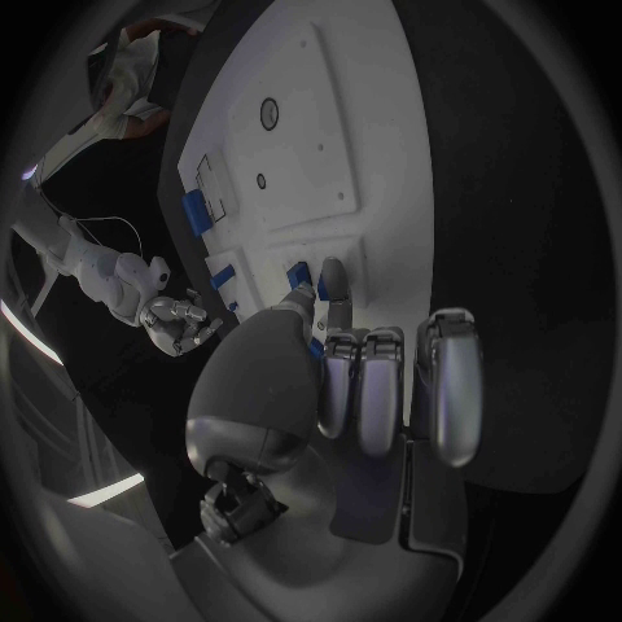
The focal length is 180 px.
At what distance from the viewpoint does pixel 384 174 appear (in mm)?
94

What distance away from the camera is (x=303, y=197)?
0.129 meters

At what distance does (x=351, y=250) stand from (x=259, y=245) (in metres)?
0.128

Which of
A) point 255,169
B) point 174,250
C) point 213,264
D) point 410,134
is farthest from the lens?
point 174,250

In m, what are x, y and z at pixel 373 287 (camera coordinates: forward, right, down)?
(0.142, 0.051, -0.017)

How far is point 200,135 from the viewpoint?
0.169 m

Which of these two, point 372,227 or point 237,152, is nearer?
point 372,227

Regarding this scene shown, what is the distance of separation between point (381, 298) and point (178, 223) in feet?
1.822

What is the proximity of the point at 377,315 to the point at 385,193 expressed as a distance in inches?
3.36

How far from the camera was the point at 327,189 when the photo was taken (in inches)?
4.51

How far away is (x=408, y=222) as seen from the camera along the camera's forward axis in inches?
3.93

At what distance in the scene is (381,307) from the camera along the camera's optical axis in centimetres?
14.7

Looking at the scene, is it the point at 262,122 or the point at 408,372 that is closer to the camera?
the point at 262,122

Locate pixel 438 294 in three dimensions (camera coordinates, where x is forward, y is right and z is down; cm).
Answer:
(11.3, 9.5, -1.1)

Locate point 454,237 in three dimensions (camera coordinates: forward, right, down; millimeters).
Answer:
(89, 93, -39)

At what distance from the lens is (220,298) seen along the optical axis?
43.1 cm

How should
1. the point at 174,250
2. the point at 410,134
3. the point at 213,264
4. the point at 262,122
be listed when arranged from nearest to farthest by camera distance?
the point at 410,134, the point at 262,122, the point at 213,264, the point at 174,250

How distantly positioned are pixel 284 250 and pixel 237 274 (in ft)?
0.392

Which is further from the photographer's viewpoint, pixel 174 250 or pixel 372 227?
pixel 174 250

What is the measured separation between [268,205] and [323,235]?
0.060 metres

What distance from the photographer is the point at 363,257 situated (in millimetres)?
131

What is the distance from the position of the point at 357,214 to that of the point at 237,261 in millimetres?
184

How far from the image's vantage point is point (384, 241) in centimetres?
11.7
